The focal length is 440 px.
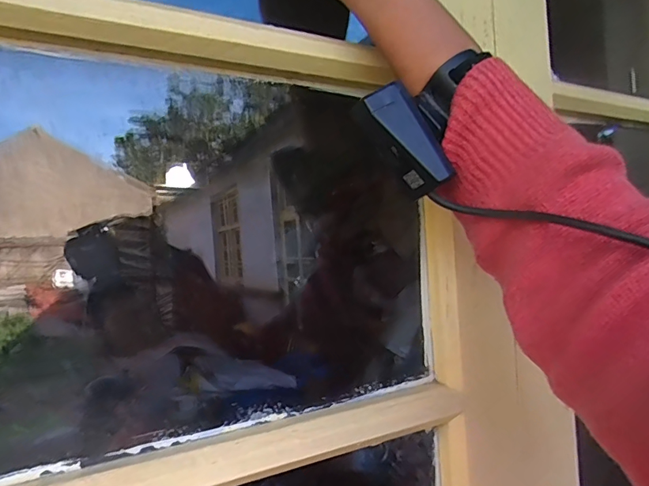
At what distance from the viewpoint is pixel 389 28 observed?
283 millimetres

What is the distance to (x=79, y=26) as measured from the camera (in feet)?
0.83

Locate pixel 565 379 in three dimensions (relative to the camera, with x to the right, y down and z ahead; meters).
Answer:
(0.130, 0.073, 0.238)

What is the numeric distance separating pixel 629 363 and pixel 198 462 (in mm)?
240

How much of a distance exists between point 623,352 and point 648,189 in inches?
31.92

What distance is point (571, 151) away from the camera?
0.24 meters

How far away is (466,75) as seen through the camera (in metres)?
0.26

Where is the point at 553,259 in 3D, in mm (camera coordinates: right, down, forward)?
(129, 10, 250)

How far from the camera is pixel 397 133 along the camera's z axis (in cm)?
26.2

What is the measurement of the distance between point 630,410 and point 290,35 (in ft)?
0.98

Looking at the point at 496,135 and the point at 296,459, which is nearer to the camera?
the point at 496,135

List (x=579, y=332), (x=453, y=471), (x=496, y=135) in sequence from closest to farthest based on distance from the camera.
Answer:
(x=579, y=332) < (x=496, y=135) < (x=453, y=471)

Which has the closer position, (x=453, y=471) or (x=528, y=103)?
(x=528, y=103)

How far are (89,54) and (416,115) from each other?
20.3cm

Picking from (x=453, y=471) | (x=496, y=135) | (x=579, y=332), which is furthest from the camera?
(x=453, y=471)

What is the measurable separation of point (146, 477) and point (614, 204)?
0.30m

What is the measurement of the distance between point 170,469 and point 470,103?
0.28 meters

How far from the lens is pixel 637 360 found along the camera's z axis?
20.0 centimetres

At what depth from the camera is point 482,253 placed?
28.1 cm

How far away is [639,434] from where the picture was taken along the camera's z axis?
20.0 centimetres

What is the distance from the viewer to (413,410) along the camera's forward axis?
1.142 ft

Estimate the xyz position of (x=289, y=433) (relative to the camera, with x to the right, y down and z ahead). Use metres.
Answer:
(-0.024, 0.129, 0.299)
